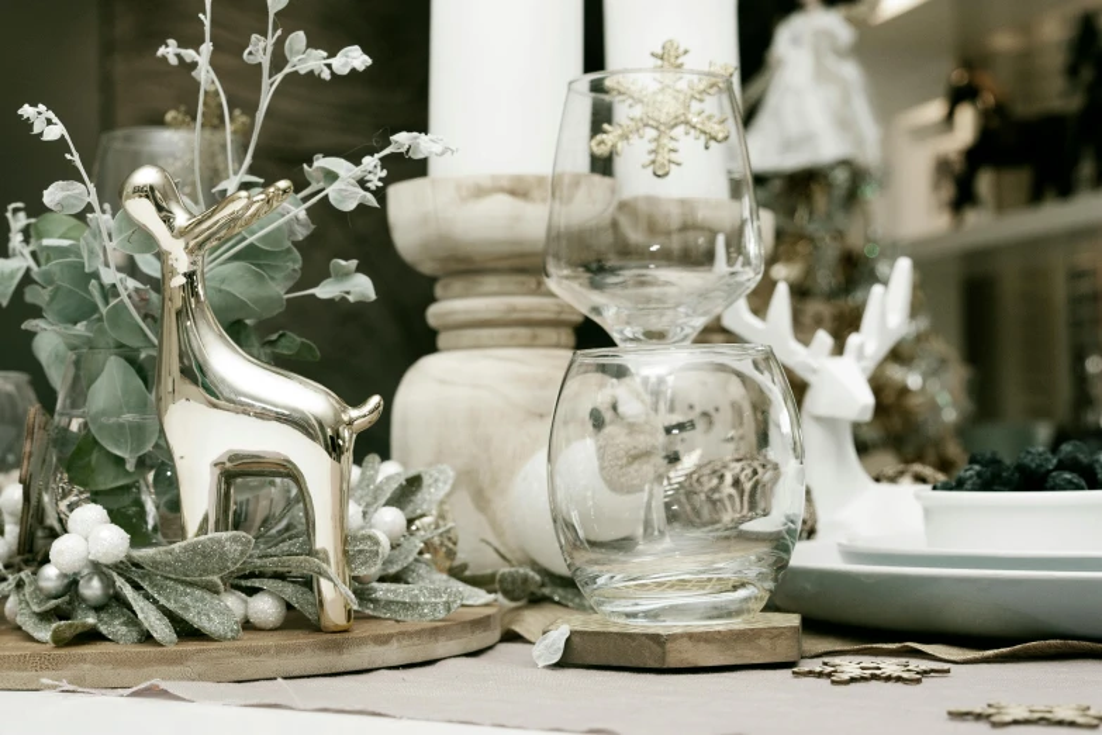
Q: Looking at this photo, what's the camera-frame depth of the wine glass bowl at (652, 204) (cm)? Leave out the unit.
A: 77.2
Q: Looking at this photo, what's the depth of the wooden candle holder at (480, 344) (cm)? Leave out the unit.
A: 92.3
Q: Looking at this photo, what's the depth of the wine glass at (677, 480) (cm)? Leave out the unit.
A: 68.7
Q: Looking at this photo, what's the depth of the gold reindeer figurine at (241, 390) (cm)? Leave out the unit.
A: 69.1
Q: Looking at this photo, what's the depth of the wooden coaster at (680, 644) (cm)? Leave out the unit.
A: 67.2
